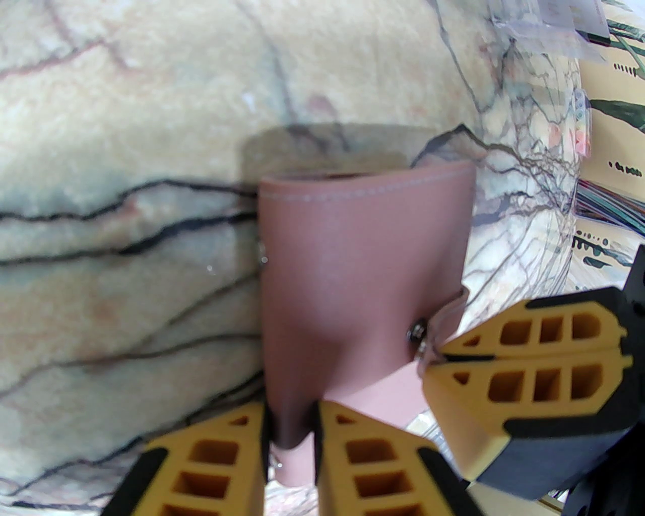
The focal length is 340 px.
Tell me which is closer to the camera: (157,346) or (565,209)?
(157,346)

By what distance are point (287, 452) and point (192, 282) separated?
6.2 centimetres

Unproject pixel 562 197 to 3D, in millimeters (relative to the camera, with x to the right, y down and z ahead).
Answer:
(303, -57, 276)

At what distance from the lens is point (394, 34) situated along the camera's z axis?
0.267 feet

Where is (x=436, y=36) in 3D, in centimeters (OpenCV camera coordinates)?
(5.1, -7.5, 9.2)

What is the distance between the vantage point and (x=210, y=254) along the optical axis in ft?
0.232

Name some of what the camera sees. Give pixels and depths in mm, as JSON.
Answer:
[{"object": "card holder", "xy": [363, 261], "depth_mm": 74}]

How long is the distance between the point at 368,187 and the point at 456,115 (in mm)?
73

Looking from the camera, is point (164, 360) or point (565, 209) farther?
point (565, 209)

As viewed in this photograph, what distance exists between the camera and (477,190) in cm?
13.2

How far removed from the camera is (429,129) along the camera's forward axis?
0.331 feet

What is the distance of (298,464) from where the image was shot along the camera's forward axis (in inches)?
3.70

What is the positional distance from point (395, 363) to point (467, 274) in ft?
0.240

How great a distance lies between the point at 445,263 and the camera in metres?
0.097

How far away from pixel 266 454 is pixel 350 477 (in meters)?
0.034

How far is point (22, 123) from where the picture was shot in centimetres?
4.1

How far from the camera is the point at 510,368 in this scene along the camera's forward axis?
7.0 centimetres
